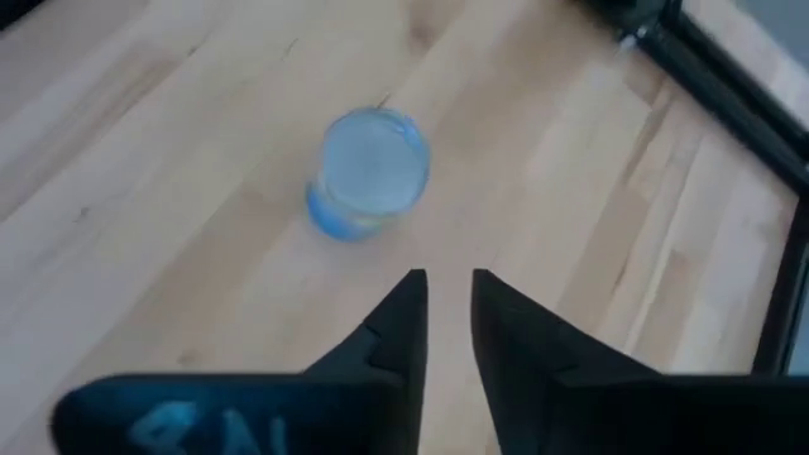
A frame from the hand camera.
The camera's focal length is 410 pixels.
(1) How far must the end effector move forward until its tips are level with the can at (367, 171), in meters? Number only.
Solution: 0.14
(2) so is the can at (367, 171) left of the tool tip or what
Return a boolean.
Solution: True
